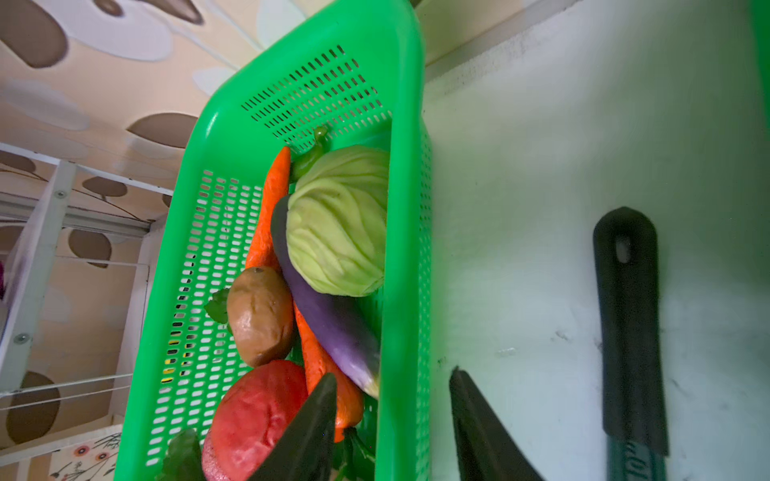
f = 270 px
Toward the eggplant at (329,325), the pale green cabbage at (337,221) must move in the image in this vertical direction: down.
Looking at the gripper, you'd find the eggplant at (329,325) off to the left in this shot.
